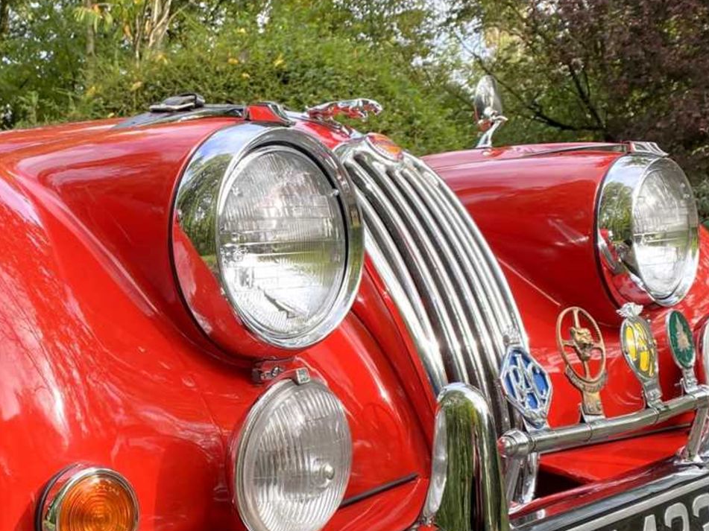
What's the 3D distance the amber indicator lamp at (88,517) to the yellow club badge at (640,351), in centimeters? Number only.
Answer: 81.8
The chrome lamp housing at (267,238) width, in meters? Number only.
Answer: 0.214
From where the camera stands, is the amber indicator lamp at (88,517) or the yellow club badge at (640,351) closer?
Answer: amber indicator lamp
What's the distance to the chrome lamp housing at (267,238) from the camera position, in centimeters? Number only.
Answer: 132.9
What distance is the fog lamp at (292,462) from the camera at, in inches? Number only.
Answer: 50.8
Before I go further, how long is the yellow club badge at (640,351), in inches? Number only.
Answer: 4.9
